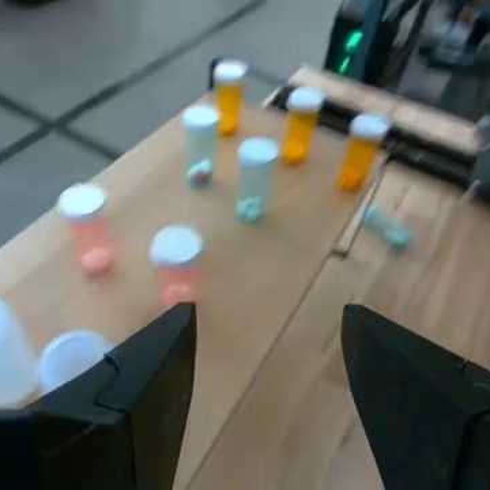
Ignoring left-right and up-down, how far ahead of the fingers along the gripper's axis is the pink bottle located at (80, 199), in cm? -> Around 15.5 cm to go.
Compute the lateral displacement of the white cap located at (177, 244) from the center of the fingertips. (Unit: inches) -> 1.7 in to the left, roughly.
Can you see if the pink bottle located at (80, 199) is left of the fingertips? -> yes
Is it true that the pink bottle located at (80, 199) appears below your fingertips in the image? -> No.
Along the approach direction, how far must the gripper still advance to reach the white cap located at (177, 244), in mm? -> Roughly 131 mm.
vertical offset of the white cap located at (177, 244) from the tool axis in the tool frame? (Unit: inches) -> Go 1.0 in down.
